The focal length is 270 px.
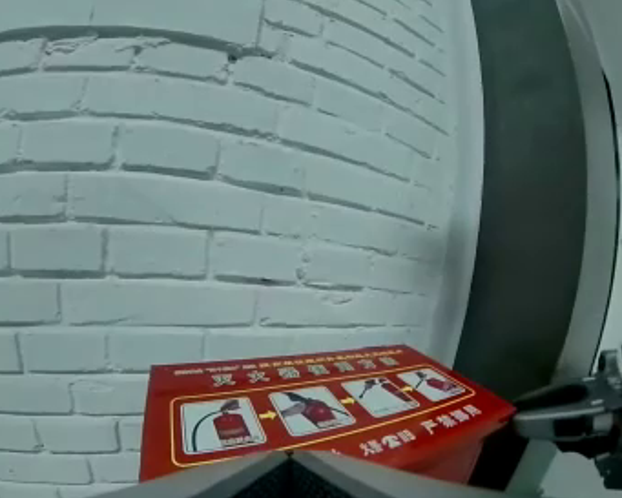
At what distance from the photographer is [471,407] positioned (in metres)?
0.230

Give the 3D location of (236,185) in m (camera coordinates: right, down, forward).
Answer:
(-0.090, -0.080, 0.334)

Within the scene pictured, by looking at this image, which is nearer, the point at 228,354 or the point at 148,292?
the point at 148,292

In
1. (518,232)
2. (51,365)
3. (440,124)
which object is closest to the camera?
(51,365)

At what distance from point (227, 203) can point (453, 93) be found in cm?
49.7

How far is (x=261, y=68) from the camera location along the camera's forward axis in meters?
0.345

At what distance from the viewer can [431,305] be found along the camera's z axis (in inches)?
19.57

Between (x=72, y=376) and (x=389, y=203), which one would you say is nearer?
(x=72, y=376)

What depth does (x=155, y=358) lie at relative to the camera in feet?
0.940

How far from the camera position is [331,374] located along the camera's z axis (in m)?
0.273

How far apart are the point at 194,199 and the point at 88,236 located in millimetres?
130

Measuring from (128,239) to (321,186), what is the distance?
10.10 inches

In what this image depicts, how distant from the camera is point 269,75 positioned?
1.146 ft

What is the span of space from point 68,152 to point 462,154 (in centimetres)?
61.8

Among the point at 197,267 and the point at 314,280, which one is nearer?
the point at 197,267

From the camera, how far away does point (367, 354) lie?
0.343m

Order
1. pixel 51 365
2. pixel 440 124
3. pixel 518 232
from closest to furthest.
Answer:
pixel 51 365
pixel 518 232
pixel 440 124

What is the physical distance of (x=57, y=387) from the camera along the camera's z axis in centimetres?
22.5

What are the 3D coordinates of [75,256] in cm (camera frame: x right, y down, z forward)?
(-26.2, -0.3, 24.7)

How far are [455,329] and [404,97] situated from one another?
428 mm

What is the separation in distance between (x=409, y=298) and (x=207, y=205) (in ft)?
1.184

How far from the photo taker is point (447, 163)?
50.6cm

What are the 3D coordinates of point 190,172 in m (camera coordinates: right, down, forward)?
(-0.138, -0.094, 0.308)
